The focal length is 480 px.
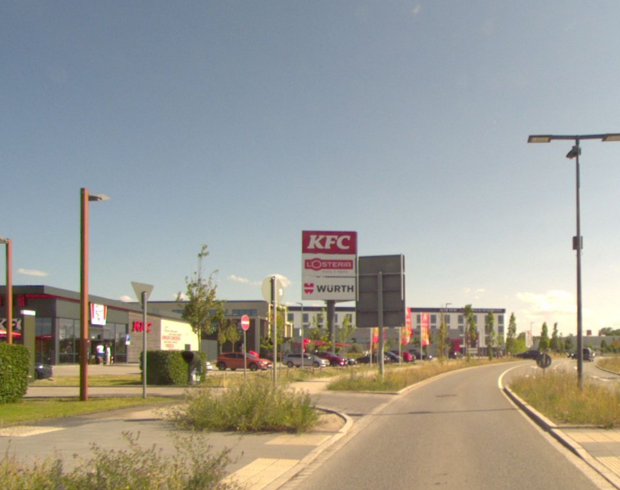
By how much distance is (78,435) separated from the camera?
31.8 feet

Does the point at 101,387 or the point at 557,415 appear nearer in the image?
the point at 557,415

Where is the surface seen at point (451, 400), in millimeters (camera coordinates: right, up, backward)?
(4515, -4860, -14443)

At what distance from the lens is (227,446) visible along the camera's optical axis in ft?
27.5

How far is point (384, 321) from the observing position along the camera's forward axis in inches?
909

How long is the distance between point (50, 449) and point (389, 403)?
8.86 metres

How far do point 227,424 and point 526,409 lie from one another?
23.4ft

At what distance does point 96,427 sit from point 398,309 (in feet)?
49.2

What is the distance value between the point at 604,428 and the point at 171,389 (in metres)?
16.6

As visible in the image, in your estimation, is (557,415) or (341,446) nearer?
(341,446)

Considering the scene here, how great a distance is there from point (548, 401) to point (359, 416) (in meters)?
4.75

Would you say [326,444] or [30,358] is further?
[30,358]

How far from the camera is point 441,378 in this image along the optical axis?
26417 millimetres

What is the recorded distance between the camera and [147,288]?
15.5 metres

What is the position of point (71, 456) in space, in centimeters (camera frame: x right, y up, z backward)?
(-342, -318, -791)

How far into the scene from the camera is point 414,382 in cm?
2083

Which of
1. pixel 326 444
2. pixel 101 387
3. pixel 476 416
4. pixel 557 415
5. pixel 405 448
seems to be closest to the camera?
pixel 405 448

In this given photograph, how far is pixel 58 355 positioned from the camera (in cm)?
4694

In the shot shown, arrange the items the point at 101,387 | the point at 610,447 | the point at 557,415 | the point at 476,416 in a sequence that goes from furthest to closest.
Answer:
the point at 101,387, the point at 476,416, the point at 557,415, the point at 610,447

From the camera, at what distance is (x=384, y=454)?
724cm

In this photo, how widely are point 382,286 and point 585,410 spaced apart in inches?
593

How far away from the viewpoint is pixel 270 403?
9004 mm

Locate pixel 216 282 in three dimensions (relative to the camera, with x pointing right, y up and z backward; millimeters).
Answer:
(-3858, -1788, -23950)
